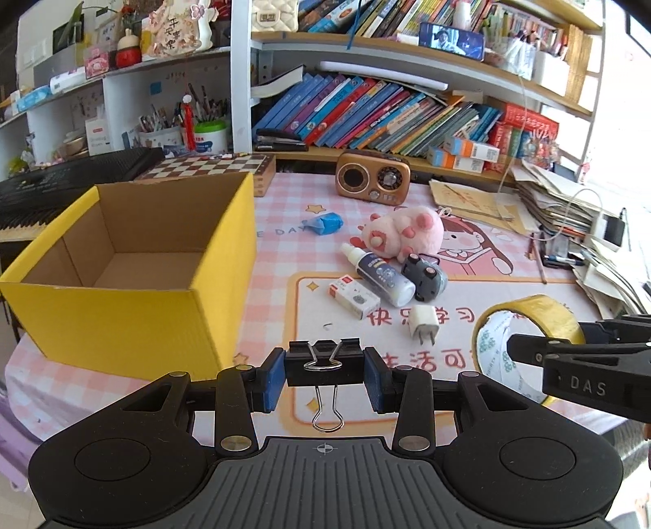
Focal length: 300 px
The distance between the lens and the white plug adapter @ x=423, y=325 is 29.7 cm.
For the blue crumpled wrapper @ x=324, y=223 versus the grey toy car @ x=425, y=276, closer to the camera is the grey toy car.
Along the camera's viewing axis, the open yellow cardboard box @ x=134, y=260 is 38.1 cm out.
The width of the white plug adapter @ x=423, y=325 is 3.2 cm.
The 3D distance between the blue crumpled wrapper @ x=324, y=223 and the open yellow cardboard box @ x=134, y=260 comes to 29.1 cm.
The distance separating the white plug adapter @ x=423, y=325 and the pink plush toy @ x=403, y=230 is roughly 14.0 cm.
